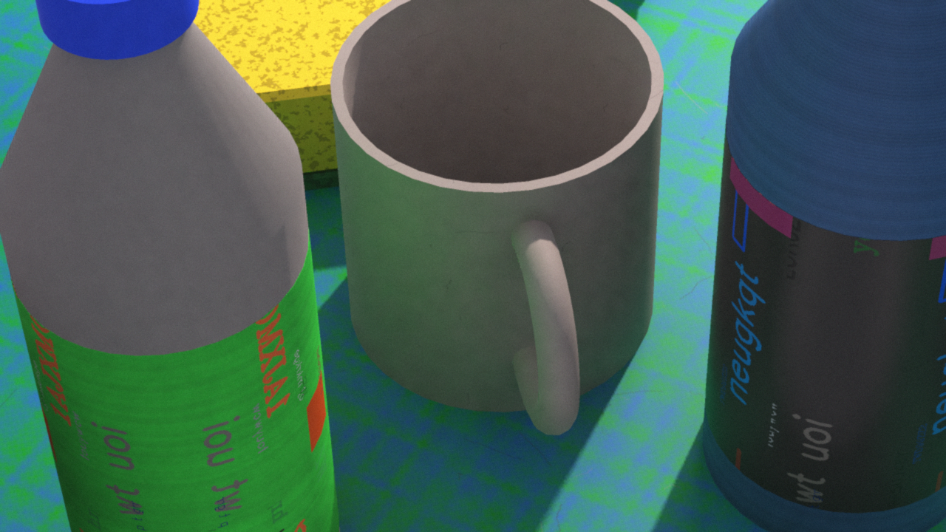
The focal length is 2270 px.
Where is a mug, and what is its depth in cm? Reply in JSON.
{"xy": [503, 239], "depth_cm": 54.2}
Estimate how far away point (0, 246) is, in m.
0.63
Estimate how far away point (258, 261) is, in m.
0.45
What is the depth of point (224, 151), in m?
0.44
